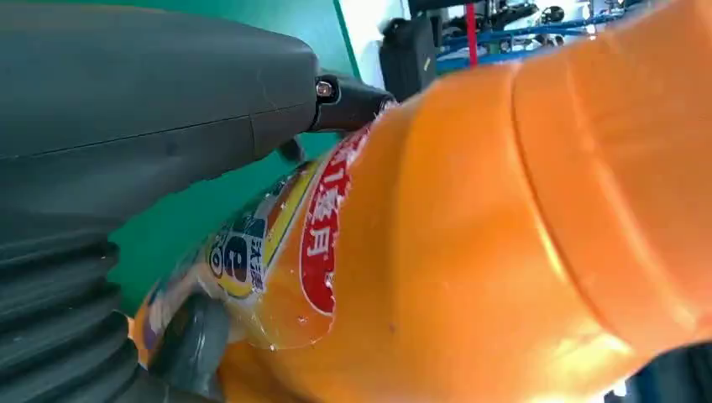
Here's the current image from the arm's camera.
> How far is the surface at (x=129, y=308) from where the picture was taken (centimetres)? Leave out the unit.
33.0
